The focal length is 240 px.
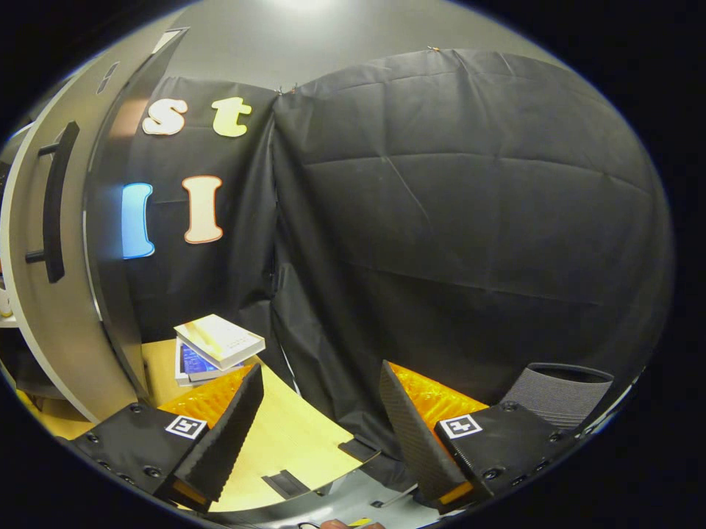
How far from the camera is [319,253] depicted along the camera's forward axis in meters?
0.831

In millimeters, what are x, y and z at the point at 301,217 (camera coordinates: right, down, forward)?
(-193, -205, 853)

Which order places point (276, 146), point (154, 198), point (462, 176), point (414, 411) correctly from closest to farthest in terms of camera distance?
point (414, 411), point (462, 176), point (154, 198), point (276, 146)

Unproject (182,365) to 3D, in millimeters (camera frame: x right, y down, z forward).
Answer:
(-476, 331, 476)

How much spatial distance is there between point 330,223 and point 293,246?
0.807 feet

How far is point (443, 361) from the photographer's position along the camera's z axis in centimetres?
61.8

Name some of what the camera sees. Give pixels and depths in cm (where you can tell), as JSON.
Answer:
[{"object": "counter", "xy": [292, 434], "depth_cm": 38.7}, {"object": "ribbed grey bin", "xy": [560, 393]}]

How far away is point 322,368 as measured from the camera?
915 millimetres

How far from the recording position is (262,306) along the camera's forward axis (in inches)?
39.39

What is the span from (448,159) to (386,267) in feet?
1.255

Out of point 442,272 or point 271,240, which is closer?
point 442,272

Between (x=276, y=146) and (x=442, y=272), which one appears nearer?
(x=442, y=272)

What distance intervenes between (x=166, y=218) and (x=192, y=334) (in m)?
0.479

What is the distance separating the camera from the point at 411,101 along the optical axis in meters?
0.499

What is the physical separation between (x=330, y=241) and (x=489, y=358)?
0.664m

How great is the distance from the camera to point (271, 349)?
994 millimetres

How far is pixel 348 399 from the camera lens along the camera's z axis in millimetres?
909

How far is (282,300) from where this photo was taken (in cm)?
99.1
